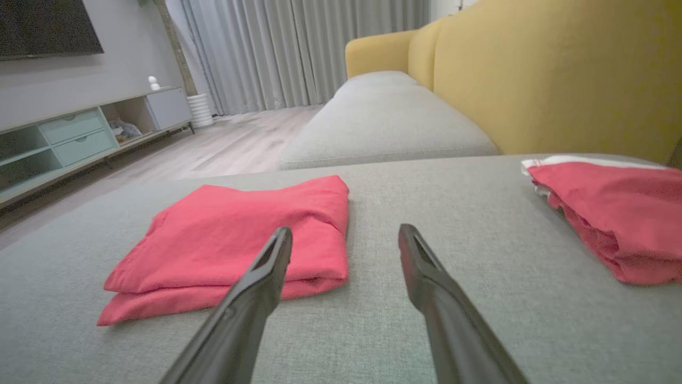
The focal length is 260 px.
Q1. Checking: how far is the point at column 385, row 190 from my camera right now?
a: 29.1 inches b: 6.1 inches c: 2.8 inches d: 13.3 inches
A1. d: 13.3 inches

Q2. How far are the point at column 351, row 193 and the point at column 74, row 96 from each other?
a: 111.7 inches b: 215.9 inches
A2. a: 111.7 inches

Q3. Looking at this photo, is the point at column 351, row 193 or the point at column 568, row 353 farther from where the picture was taken?
a: the point at column 568, row 353 b: the point at column 351, row 193
A3. b: the point at column 351, row 193

